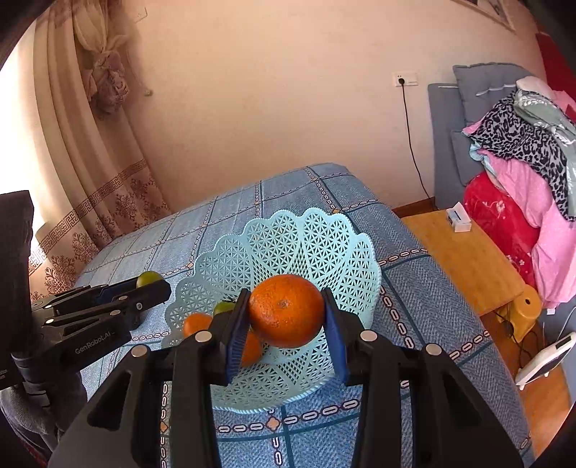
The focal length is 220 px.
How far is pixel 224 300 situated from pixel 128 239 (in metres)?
0.507

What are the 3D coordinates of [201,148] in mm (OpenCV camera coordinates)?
(-458, -480, 1064)

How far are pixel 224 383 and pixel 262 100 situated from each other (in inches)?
46.12

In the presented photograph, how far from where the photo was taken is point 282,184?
490 millimetres

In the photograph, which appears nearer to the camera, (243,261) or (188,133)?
(243,261)

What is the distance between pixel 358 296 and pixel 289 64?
1.150 meters

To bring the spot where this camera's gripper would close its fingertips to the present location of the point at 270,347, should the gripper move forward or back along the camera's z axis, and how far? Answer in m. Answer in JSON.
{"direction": "forward", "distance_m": 0.063}

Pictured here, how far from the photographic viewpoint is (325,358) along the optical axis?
15.1cm

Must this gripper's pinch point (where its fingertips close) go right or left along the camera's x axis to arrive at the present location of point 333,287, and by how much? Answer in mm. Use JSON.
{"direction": "right", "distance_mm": 46}

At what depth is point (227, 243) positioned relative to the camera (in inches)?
10.87

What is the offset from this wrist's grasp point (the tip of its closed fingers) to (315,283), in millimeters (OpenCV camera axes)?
(31, 14, 107)

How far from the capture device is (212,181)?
1.177 meters

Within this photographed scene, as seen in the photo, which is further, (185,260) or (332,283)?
(185,260)

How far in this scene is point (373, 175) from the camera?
1237mm

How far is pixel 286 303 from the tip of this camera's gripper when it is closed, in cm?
3.1

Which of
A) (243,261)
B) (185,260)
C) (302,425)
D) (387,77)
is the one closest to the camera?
(302,425)

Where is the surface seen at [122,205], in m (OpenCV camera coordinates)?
(-0.729, -0.145, 0.782)

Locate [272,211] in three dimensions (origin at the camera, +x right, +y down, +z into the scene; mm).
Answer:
(-24, -47, 389)

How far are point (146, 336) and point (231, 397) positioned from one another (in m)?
0.196

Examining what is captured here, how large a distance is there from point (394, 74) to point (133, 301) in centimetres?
142.8

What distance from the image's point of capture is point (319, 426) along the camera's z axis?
0.392 feet

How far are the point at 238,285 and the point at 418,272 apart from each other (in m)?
0.211

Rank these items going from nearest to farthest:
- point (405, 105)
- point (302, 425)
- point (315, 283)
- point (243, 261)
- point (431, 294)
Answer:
point (302, 425) → point (431, 294) → point (315, 283) → point (243, 261) → point (405, 105)

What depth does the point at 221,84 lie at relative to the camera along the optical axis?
2.921 ft

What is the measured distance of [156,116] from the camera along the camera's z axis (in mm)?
922

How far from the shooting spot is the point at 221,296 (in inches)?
10.05

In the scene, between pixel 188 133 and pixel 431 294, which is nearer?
pixel 431 294
